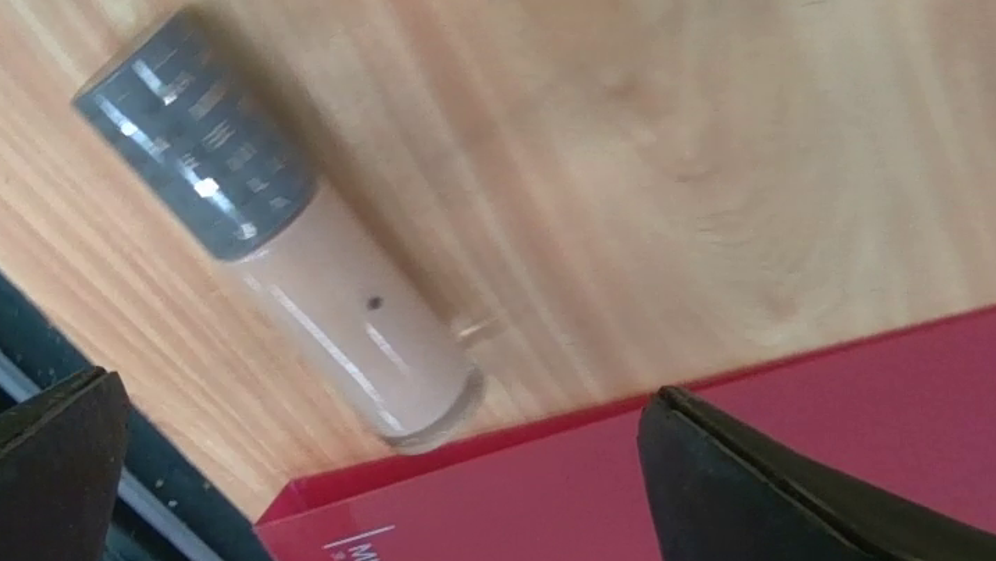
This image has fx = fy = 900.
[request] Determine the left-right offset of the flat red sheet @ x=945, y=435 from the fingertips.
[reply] 161mm right
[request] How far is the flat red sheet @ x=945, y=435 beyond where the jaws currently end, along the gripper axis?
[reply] approx. 49mm
